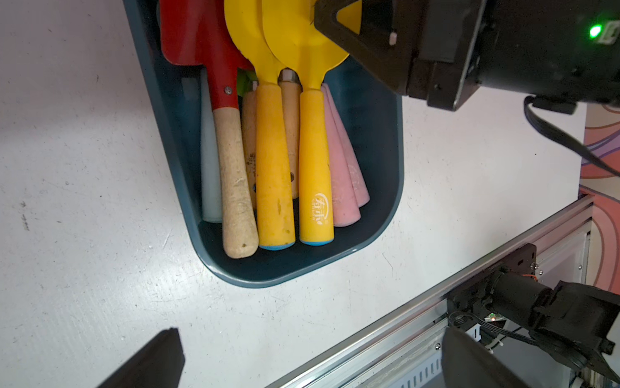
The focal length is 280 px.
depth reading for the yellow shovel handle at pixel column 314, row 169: 191 millimetres
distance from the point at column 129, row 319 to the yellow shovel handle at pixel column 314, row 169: 180 millimetres
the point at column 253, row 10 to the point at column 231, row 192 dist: 106 millimetres
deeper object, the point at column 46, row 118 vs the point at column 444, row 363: the point at column 46, row 118
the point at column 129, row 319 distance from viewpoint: 216 millimetres
